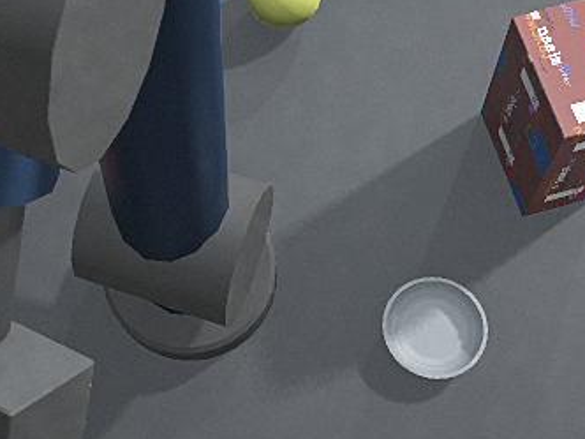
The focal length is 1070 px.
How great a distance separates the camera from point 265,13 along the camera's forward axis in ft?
3.006

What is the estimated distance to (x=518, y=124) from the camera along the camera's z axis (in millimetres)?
830

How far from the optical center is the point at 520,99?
2.652 feet

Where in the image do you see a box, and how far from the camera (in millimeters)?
(562,104), 749 millimeters

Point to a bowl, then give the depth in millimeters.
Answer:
(434, 327), 864 millimeters

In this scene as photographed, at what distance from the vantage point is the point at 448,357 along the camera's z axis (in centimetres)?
85.6

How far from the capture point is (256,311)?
839 mm
